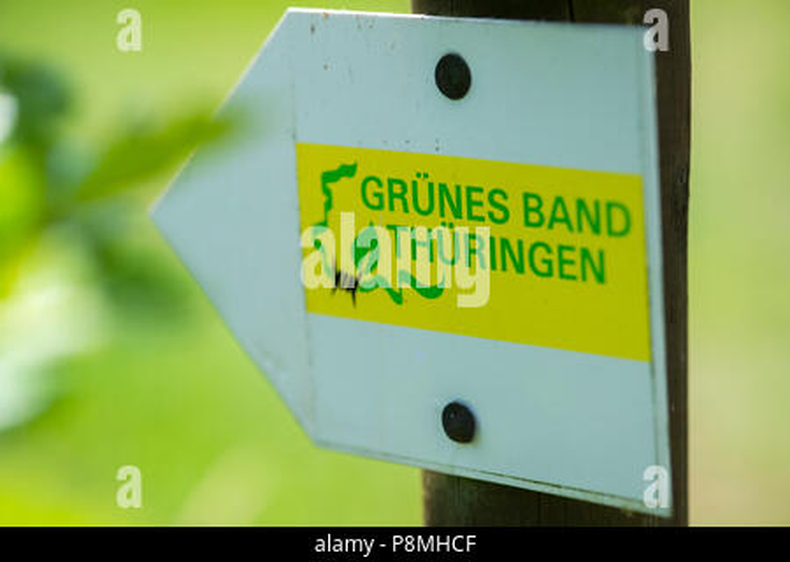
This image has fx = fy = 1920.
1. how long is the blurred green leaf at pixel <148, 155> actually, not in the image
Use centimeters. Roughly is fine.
4
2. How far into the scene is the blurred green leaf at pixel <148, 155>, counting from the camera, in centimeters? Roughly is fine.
51
